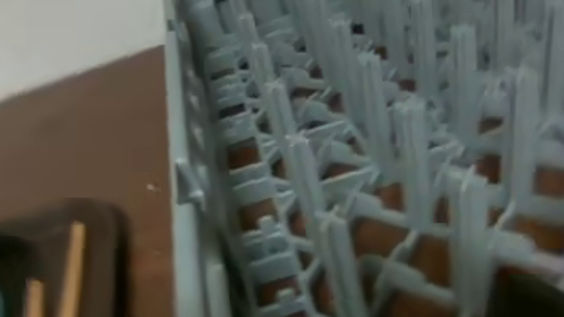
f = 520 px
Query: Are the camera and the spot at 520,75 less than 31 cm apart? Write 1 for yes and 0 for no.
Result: 1
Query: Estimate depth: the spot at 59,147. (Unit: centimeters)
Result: 46.2
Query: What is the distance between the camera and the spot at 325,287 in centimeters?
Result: 27.9
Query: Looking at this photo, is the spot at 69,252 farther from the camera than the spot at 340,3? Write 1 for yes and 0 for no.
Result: 0
